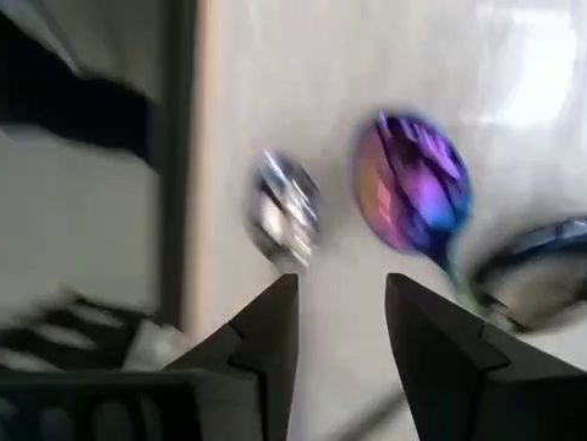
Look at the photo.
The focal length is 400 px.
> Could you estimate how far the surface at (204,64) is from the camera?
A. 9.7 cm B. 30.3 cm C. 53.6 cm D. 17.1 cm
D.
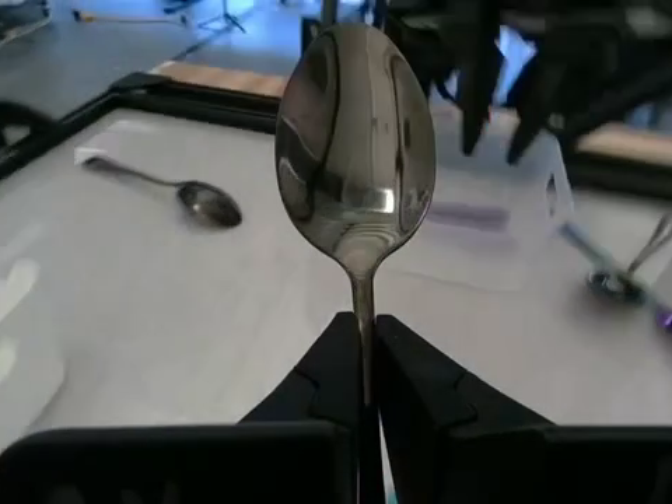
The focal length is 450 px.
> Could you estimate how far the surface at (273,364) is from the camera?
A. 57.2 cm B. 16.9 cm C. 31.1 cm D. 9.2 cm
C.
